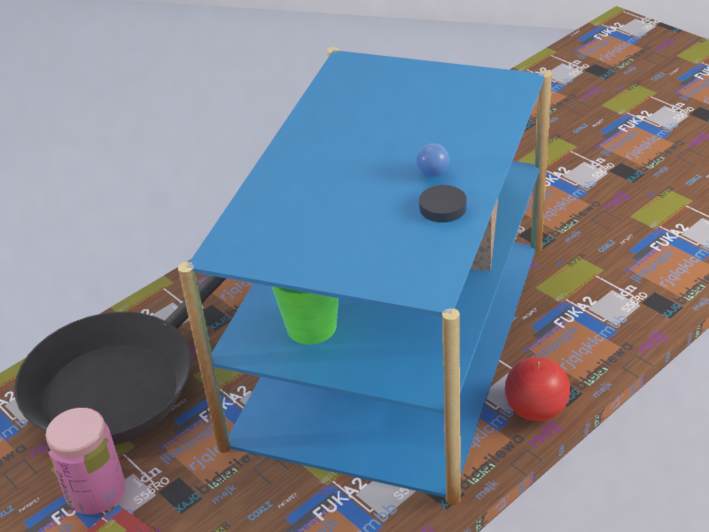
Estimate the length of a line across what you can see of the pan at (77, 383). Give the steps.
Actual size ≈ 23.8 cm
Edge pixels: (15, 394), (191, 365)
Size in the image = sqrt((191 - 15)^2 + (394 - 365)^2) = 178 px
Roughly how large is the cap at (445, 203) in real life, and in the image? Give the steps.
Actual size ≈ 5.4 cm
Edge pixels: (419, 203), (466, 203)
Size in the image = 466 - 419 = 47 px
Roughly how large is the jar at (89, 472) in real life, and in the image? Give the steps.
Actual size ≈ 13.4 cm
Edge pixels: (67, 411), (104, 510)
Size in the image = sqrt((104 - 67)^2 + (510 - 411)^2) = 106 px
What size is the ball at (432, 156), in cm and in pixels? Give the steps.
Actual size ≈ 3.8 cm
Edge pixels: (432, 144), (432, 176)
Size in the image = 176 - 144 = 32 px
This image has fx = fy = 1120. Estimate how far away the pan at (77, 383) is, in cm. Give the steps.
Depth = focal length * actual size / size in the image = 1120 * 23.8 / 178 = 149.8 cm
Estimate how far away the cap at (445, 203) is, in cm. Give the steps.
Depth = focal length * actual size / size in the image = 1120 * 5.4 / 47 = 128.7 cm
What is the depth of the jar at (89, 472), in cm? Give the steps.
Depth = focal length * actual size / size in the image = 1120 * 13.4 / 106 = 141.6 cm
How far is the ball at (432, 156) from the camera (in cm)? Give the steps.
Depth = focal length * actual size / size in the image = 1120 * 3.8 / 32 = 133.0 cm
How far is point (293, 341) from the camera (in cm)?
137.5
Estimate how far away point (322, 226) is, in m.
1.301
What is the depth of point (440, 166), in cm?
133.7
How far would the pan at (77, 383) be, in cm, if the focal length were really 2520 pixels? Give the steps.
Depth = focal length * actual size / size in the image = 2520 * 23.8 / 178 = 336.9 cm
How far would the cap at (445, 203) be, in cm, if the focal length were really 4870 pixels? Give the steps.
Depth = focal length * actual size / size in the image = 4870 * 5.4 / 47 = 559.5 cm
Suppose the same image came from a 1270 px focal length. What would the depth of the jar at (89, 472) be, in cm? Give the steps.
Depth = focal length * actual size / size in the image = 1270 * 13.4 / 106 = 160.5 cm
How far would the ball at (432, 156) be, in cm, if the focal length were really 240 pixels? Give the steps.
Depth = focal length * actual size / size in the image = 240 * 3.8 / 32 = 28.5 cm
